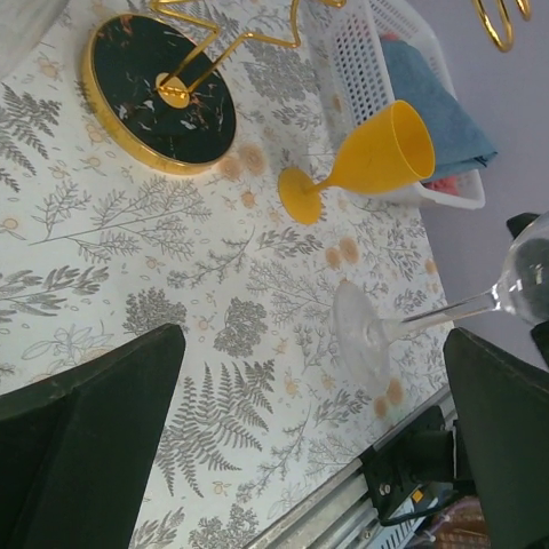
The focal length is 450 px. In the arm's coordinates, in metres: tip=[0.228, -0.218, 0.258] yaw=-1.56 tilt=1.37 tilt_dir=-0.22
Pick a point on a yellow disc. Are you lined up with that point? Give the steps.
Yellow disc: pixel (302, 205)
Where the gripper would land if lowered vertically: (48, 401)
Gap right in the picture ≈ 0.235 m
Gap up in the picture ≈ 0.260 m
Picture right, in the arm's axes = (cos(yaw), sin(yaw)) = (cos(-1.56), sin(-1.56)) = (0.011, -1.000)
Picture up, in the arm's axes = (-sin(yaw), cos(yaw)) = (1.000, 0.011)
Move = gap right × picture right + gap up × picture up = 0.235 × (0.011, -1.000) + 0.260 × (1.000, 0.011) = (0.263, -0.232) m
Goal = tip + move = (0.228, -0.218) + (0.263, -0.232) = (0.491, -0.450) m
Length of the move = √(0.263² + (-0.232)²) = 0.351 m
Lined up (within 0.02 m)? 0.351 ≥ 0.02, so no
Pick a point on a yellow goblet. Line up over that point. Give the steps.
Yellow goblet: pixel (387, 154)
Where the gripper would land if lowered vertically: (48, 401)
Gap right in the picture ≈ 0.203 m
Gap up in the picture ≈ 0.241 m
Picture right, in the arm's axes = (cos(yaw), sin(yaw)) = (cos(-1.56), sin(-1.56)) = (0.011, -1.000)
Picture up, in the arm's axes = (-sin(yaw), cos(yaw)) = (1.000, 0.011)
Move = gap right × picture right + gap up × picture up = 0.203 × (0.011, -1.000) + 0.241 × (1.000, 0.011) = (0.243, -0.200) m
Goal = tip + move = (0.228, -0.218) + (0.243, -0.200) = (0.471, -0.418) m
Length of the move = √(0.243² + (-0.200)²) = 0.315 m
Lined up to begin with (within 0.02 m)? 0.315 ≥ 0.02, so no
